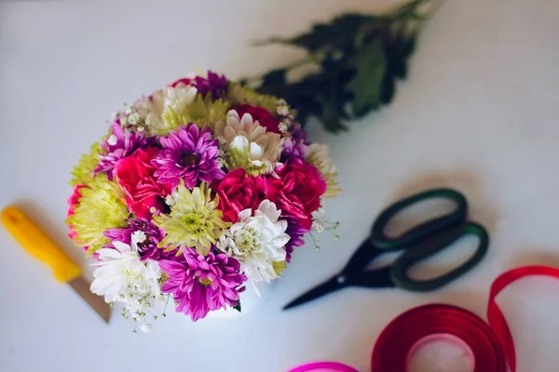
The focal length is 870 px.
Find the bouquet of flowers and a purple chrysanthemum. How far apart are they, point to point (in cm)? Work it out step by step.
Bouquet of flowers: pixel (197, 196), depth ≈ 64.7 cm
Purple chrysanthemum: pixel (202, 282), depth ≈ 66.3 cm
Difference across the image ≈ 6.6 cm
Depth difference = 66.3 - 64.7 = 1.6 cm
Distance = √(difference across the image² + depth difference²) = √(6.6² + 1.6²) = 6.8 cm
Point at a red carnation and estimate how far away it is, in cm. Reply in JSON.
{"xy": [141, 182], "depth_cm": 65.4}
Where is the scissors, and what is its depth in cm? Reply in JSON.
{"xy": [410, 245], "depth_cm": 79.7}
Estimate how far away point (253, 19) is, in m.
0.947
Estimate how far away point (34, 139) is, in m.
0.907
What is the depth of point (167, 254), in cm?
66.4
